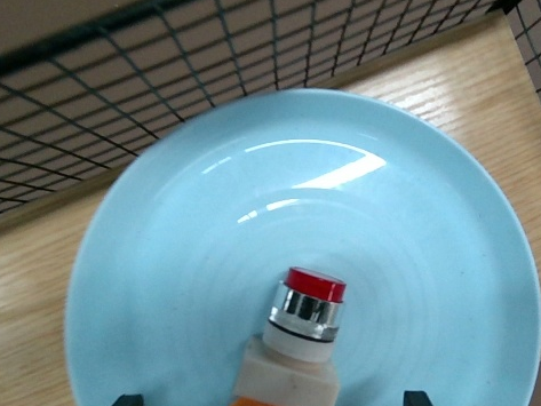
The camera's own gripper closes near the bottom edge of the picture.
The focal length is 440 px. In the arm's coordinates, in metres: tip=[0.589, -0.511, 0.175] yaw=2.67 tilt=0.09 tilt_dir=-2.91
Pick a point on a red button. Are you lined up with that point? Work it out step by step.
Red button: at (289, 374)
Spot straight below the gripper: (276, 396)
Offset right in the picture: about 0.004 m
Offset up in the picture: about 0.009 m
Picture right, in the arm's axes = (cos(yaw), sin(yaw)) = (cos(2.67), sin(2.67)) = (-0.891, 0.454)
Picture up, in the arm's axes = (-sin(yaw), cos(yaw)) = (-0.454, -0.891)
Move = offset right * picture right + offset up * picture up = 0.004 * (-0.891, 0.454) + 0.009 * (-0.454, -0.891) = (-0.008, -0.006) m
New position = tip + move = (0.589, -0.511) + (-0.008, -0.006) = (0.581, -0.517) m
Length of the move = sqrt((-0.008)^2 + (-0.006)^2) = 0.010 m
Lined up (within 0.02 m)? 0.010 < 0.02, so yes
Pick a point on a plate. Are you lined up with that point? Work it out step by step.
Plate: at (414, 232)
Spot straight below the gripper: (276, 396)
Offset right in the picture: about 0.063 m
Offset up in the picture: about 0.061 m
Picture right, in the arm's axes = (cos(yaw), sin(yaw)) = (cos(2.67), sin(2.67)) = (-0.891, 0.454)
Picture up, in the arm's axes = (-sin(yaw), cos(yaw)) = (-0.454, -0.891)
Move = offset right * picture right + offset up * picture up = 0.063 * (-0.891, 0.454) + 0.061 * (-0.454, -0.891) = (-0.084, -0.026) m
New position = tip + move = (0.589, -0.511) + (-0.084, -0.026) = (0.505, -0.537) m
Length of the move = sqrt((-0.084)^2 + (-0.026)^2) = 0.088 m
Lined up (within 0.02 m)? 0.088 >= 0.02, so no
